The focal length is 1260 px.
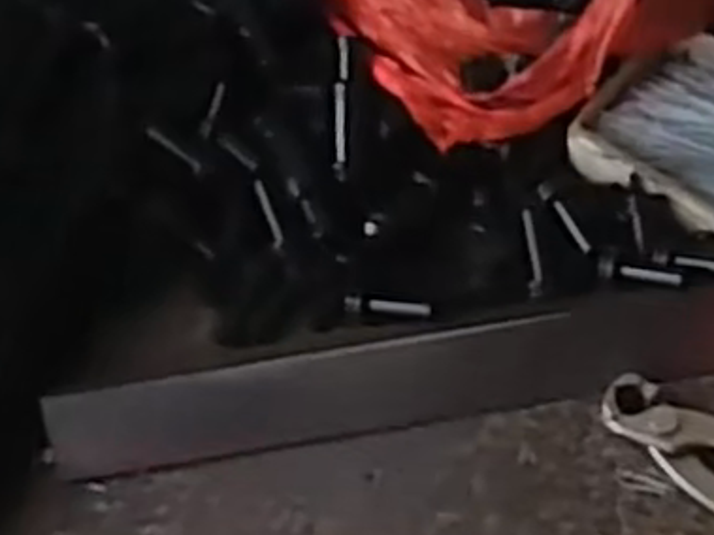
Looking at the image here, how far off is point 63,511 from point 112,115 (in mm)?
169

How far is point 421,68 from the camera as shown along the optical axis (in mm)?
572

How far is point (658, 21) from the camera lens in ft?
1.86

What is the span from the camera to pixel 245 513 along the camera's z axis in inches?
20.64

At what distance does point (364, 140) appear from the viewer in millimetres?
573

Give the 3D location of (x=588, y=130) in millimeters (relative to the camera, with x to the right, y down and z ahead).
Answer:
(101, -60, 545)

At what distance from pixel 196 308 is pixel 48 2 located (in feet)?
0.53

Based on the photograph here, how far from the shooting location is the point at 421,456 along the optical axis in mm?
519

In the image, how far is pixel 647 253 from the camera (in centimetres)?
52.3

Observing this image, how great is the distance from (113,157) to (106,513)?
152 mm

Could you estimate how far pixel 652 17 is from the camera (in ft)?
1.86

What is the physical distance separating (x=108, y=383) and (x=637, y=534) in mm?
227

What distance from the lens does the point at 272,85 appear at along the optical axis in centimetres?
59.3

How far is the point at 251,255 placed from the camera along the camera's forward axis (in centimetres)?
57.3

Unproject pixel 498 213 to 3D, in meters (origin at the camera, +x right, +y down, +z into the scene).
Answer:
(0.063, -0.024, 0.556)

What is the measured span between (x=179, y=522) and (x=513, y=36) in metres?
0.24

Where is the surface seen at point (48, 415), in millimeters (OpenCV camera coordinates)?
(-118, 58, 540)
